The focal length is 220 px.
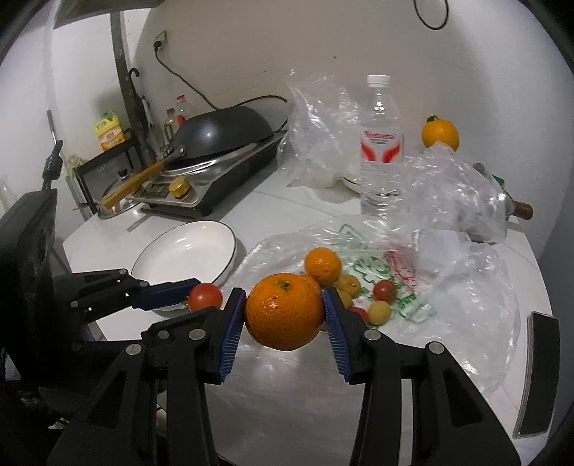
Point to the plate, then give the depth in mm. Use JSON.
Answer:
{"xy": [187, 253], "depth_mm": 340}

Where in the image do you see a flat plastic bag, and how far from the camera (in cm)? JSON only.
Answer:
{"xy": [448, 287], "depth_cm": 19.5}

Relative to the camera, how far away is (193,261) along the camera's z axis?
1.046ft

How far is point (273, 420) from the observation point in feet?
0.46

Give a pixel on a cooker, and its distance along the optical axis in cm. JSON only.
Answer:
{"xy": [222, 140], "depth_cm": 47.9}

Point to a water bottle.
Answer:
(380, 143)

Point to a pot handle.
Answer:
(522, 212)

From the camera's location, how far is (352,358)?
64mm

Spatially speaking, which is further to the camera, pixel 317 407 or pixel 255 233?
pixel 255 233

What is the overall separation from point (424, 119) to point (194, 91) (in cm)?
82.6

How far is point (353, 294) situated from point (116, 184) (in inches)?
33.27

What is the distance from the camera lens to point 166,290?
0.15 m

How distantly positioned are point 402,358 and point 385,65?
628mm

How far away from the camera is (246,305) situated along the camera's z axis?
10.6 cm

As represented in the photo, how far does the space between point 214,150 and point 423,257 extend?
0.47 metres

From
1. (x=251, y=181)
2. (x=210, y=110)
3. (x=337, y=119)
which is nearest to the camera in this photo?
(x=337, y=119)

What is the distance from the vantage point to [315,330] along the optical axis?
0.336ft

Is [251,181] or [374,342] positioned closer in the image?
[374,342]

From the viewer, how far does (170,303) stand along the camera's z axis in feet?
0.50

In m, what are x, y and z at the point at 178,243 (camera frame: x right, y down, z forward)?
(-0.183, 0.016, 0.352)

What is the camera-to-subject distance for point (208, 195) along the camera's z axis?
15.75 inches

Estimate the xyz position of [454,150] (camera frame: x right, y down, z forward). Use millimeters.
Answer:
(386, -190, 362)
